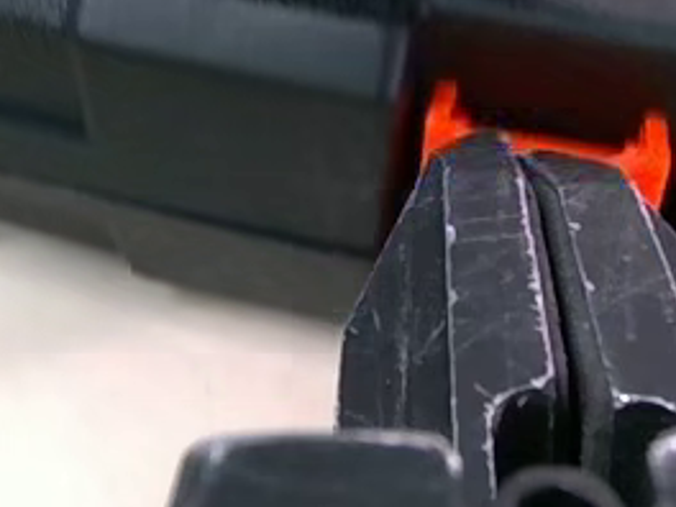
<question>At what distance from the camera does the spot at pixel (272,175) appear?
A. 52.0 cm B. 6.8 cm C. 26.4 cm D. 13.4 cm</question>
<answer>D.</answer>
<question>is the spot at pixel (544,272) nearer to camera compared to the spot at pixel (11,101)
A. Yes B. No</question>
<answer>A.</answer>
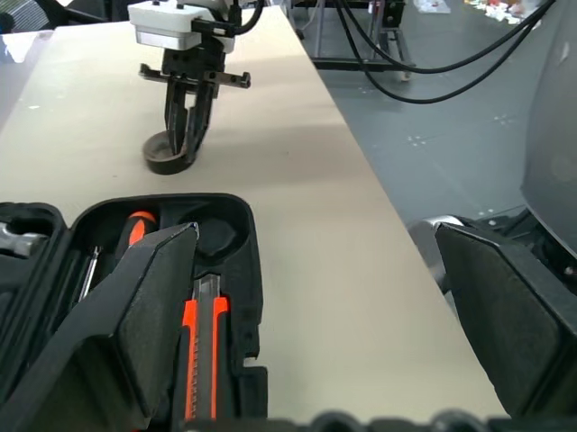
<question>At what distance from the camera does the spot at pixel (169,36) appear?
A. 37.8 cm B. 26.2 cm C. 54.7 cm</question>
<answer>B.</answer>
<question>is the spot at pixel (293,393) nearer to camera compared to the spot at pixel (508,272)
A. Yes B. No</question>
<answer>B.</answer>
